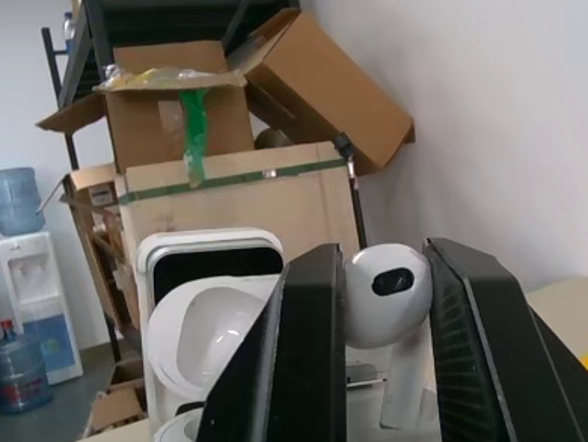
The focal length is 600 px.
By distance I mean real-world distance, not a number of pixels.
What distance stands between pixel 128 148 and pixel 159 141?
0.050 meters

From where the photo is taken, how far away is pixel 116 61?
120.8 cm

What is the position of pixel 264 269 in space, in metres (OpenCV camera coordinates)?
(-0.009, 0.016, 0.202)

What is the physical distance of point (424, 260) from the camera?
0.091 metres

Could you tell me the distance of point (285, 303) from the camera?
73 millimetres

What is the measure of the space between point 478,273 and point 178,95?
1.001 meters

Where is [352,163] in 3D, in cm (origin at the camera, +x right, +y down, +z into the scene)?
(10.9, -10.5, 109.4)

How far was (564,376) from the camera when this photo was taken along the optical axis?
0.062 m

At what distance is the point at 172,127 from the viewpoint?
103.2cm

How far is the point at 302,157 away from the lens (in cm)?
106.9

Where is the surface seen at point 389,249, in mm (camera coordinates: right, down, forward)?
(15, 5, 93)

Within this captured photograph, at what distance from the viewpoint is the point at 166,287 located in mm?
190

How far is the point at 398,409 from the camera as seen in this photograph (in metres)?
0.100

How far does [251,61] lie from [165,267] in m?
1.030

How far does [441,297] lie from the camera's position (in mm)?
81
